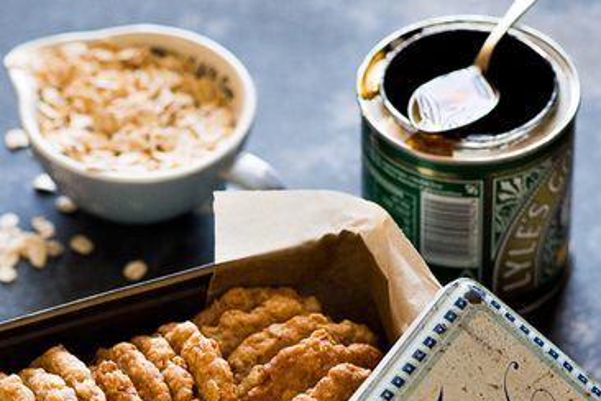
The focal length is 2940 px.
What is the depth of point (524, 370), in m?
0.998
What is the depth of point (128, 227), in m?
1.203
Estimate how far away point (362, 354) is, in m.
1.048
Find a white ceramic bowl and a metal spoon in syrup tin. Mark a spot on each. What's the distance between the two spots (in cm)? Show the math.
White ceramic bowl: at (155, 183), depth ≈ 116.4 cm
Metal spoon in syrup tin: at (472, 79), depth ≈ 112.1 cm
Offset across the image ≈ 12.7 cm
Depth offset = 116.4 − 112.1 = 4.3 cm
Total distance = √(offset across the image² + depth offset²) = √(12.7² + 4.3²) = 13.4 cm
